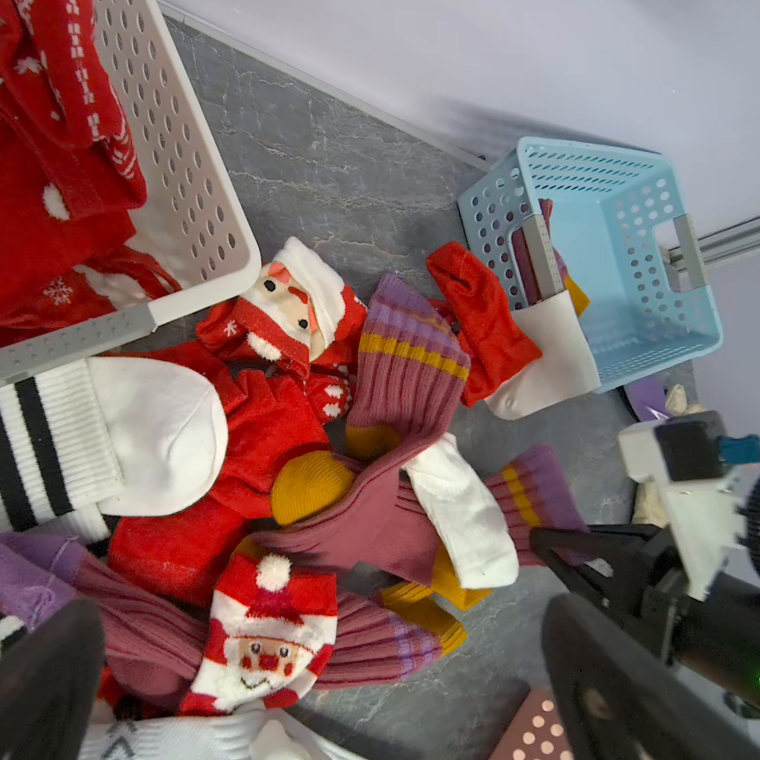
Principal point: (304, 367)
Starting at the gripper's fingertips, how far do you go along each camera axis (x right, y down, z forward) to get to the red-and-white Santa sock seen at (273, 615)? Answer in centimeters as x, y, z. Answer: (-2.2, 8.1, 16.1)
